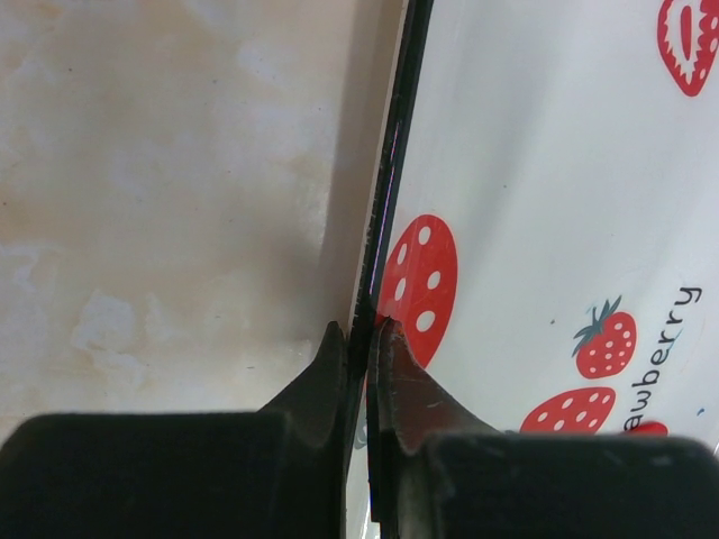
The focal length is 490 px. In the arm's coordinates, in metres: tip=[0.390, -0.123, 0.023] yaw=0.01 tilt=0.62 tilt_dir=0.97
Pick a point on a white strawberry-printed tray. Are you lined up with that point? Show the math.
White strawberry-printed tray: pixel (609, 280)
Spot straight below the gripper: (367, 332)
Error right in the picture ≈ 0.104 m
Error up in the picture ≈ 0.000 m
Picture right, in the arm's axes = (cos(yaw), sin(yaw)) = (cos(0.01), sin(0.01)) = (1.000, 0.010)
Picture up, in the arm's axes = (-sin(yaw), cos(yaw)) = (-0.010, 1.000)
Move = error right × picture right + error up × picture up = 0.104 × (1.000, 0.010) + 0.000 × (-0.010, 1.000) = (0.104, 0.001) m
New position = tip + move = (0.390, -0.123) + (0.104, 0.001) = (0.494, -0.122) m
Distance to move = √(0.104² + 0.001²) = 0.104 m
Lined up (within 0.02 m)? 0.104 ≥ 0.02, so no
